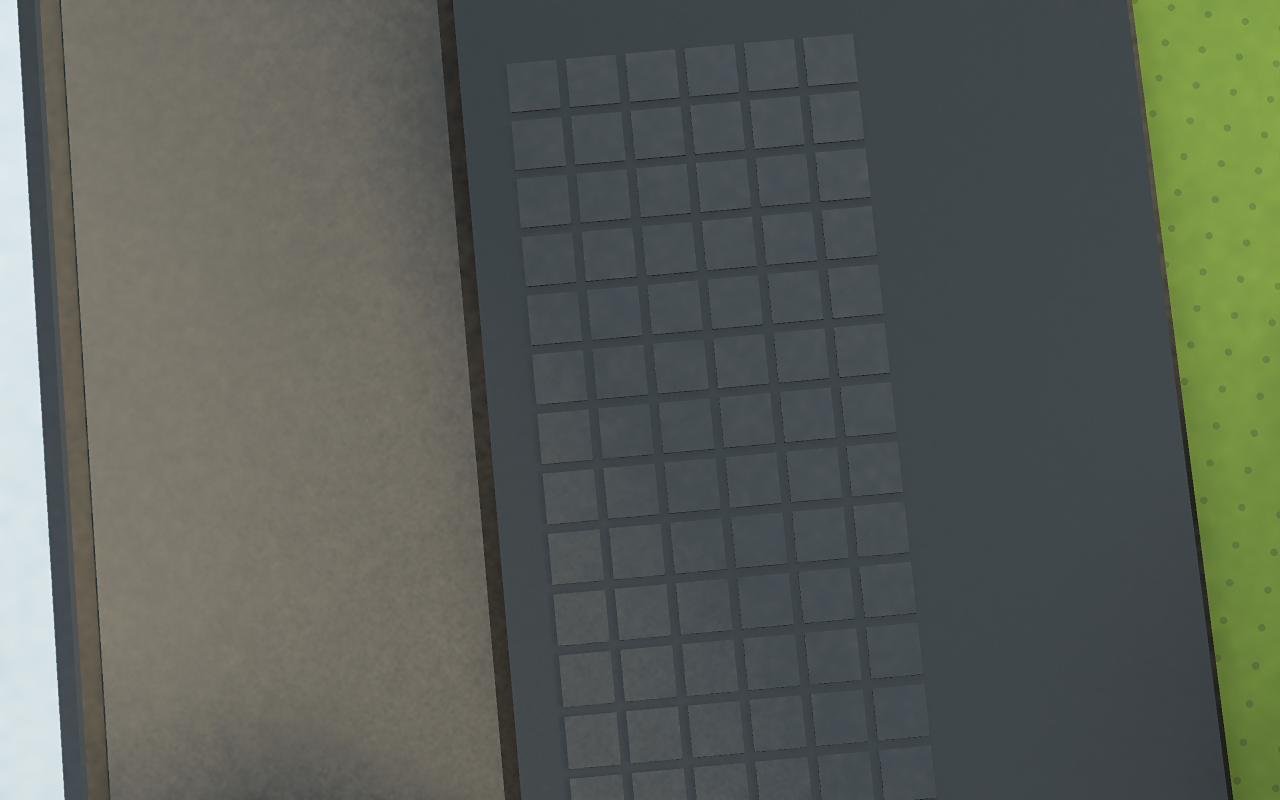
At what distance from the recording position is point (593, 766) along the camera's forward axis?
1030mm

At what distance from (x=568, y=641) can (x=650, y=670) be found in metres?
0.027

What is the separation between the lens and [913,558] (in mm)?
1044

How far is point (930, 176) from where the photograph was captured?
1067 mm

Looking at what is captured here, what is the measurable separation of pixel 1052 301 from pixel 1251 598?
11.2 centimetres

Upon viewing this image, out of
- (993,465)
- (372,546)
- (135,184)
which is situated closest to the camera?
(135,184)

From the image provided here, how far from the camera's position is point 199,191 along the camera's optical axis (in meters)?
0.945

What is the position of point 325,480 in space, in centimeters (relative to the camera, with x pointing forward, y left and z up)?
(97.1, 9.1, -2.3)

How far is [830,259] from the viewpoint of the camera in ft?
3.482

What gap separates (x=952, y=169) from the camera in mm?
1068

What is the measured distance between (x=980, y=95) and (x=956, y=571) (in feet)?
0.503

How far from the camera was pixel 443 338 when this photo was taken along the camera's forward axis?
103.7 cm

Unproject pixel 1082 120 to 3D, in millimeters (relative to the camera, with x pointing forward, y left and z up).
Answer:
(1071, -141, 89)

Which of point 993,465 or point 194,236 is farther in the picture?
point 993,465

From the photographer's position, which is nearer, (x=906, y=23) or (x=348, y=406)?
(x=348, y=406)

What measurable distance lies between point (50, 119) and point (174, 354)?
7.4cm

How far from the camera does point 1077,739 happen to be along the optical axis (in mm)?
1033
